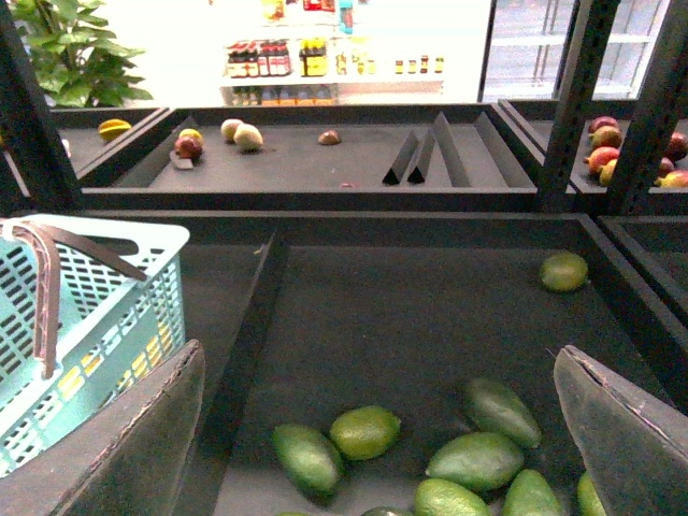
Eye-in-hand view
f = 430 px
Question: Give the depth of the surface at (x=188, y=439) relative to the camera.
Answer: 3.5 inches

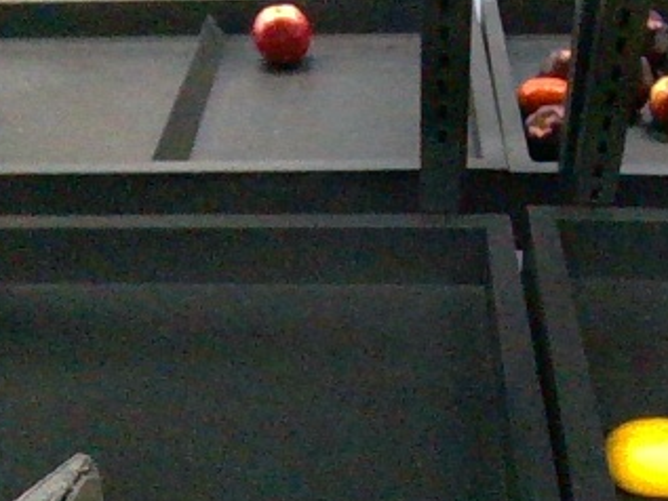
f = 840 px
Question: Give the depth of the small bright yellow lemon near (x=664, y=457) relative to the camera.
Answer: 23.0 inches

